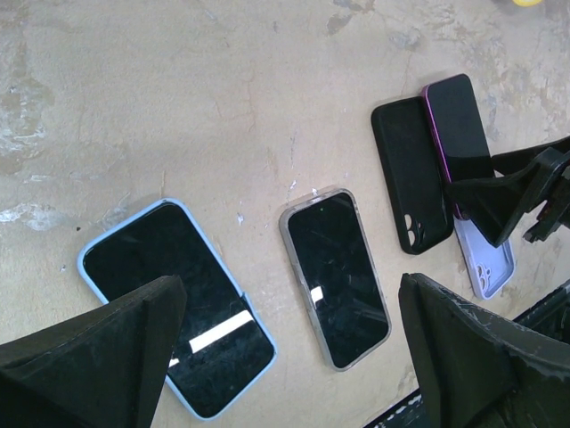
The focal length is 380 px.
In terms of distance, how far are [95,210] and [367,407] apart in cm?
29.5

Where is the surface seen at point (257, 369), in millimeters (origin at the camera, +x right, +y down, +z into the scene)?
(-20, 118, 290)

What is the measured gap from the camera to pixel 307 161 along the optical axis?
1.062 feet

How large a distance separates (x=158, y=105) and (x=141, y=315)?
0.189 metres

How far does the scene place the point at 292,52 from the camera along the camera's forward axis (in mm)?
316

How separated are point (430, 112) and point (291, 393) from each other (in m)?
0.296

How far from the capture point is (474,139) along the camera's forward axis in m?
0.410

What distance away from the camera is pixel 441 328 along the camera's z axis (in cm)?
10.6

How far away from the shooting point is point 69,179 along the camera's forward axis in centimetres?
24.2

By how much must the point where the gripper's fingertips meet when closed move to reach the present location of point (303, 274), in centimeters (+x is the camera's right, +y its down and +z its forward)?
(1.2, 2.3, 16.4)

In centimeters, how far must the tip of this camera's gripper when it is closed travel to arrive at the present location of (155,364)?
5.5

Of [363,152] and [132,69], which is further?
[363,152]

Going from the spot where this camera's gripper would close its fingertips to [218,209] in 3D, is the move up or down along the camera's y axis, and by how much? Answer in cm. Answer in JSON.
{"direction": "up", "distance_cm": 3.0}

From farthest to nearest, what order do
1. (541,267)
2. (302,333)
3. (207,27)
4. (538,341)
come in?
(541,267) → (302,333) → (207,27) → (538,341)

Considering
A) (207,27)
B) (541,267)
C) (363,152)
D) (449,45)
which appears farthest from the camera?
(541,267)

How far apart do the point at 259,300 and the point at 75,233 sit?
0.136 m

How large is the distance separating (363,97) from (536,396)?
0.324 meters

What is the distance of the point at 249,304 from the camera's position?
11.31 inches

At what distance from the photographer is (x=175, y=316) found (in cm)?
14.2

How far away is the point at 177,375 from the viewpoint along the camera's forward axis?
10.27 inches

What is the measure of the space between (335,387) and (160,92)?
282mm

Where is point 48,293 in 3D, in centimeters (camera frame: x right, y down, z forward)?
(-14.1, 4.8, 23.7)

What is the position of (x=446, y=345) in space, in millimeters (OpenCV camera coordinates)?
(45, 36, 102)

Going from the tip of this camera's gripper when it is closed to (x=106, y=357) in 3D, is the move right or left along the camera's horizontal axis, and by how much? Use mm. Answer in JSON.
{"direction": "left", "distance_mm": 47}

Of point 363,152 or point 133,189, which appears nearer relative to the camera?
point 133,189

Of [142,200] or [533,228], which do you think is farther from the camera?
[533,228]

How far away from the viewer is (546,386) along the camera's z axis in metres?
0.058
